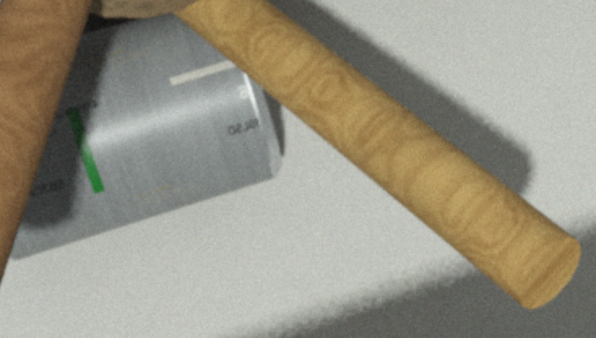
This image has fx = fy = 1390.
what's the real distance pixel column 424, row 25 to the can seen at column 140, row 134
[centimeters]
15.1 cm
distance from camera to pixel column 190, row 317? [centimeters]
54.0 cm
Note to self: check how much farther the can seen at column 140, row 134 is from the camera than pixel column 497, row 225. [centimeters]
10.6 cm
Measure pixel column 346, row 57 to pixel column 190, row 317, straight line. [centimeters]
13.1 cm
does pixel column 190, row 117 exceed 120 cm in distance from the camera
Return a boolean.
false
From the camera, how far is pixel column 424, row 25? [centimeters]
59.5 cm
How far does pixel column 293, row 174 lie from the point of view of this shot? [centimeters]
56.6 cm
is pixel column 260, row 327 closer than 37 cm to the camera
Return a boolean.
false
